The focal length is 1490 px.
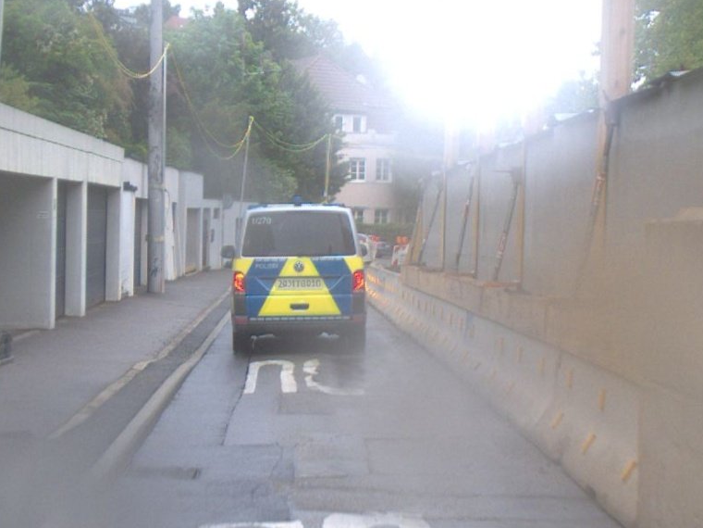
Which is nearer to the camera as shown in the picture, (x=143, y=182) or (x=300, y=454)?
(x=300, y=454)

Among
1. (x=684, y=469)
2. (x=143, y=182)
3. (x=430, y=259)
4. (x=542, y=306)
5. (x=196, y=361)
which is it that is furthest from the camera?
(x=143, y=182)

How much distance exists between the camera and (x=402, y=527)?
7760 mm

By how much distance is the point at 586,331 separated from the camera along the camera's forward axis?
420 inches

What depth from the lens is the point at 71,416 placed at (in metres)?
11.4

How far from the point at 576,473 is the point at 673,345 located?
229 cm

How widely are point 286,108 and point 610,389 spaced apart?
63621 mm

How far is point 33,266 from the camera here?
22.6 m

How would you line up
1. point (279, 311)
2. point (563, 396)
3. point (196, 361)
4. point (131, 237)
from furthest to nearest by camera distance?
point (131, 237) → point (279, 311) → point (196, 361) → point (563, 396)

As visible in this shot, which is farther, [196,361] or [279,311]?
[279,311]

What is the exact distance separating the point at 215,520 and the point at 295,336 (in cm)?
1371

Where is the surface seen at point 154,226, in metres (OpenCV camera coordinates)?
(-4.96, -0.89, 37.43)

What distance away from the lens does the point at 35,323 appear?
72.7 ft

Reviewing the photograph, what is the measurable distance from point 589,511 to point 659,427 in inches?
33.8

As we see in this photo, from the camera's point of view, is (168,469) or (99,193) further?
(99,193)

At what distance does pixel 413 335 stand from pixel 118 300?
1014 cm

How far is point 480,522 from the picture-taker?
7.92 meters

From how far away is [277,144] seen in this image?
7166 centimetres

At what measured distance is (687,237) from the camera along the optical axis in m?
7.32

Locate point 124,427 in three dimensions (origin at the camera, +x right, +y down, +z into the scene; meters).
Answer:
(-1.65, 1.13, 10.83)

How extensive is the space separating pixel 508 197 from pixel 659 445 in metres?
10.0

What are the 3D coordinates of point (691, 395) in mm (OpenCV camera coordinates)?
(1627, 597, 7190)

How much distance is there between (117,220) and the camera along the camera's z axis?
31.7 m
